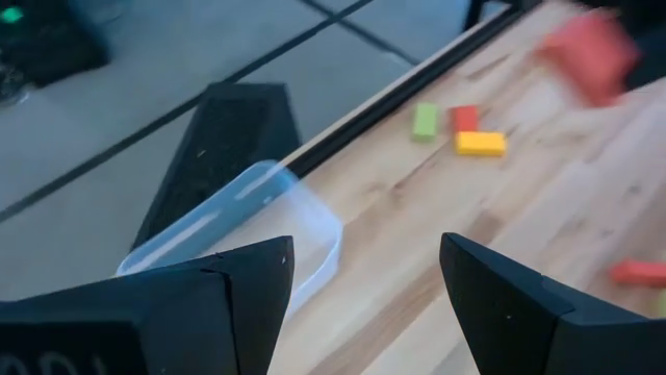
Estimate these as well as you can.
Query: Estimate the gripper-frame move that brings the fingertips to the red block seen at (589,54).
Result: right by 0.164 m, up by 0.065 m, forward by 0.153 m
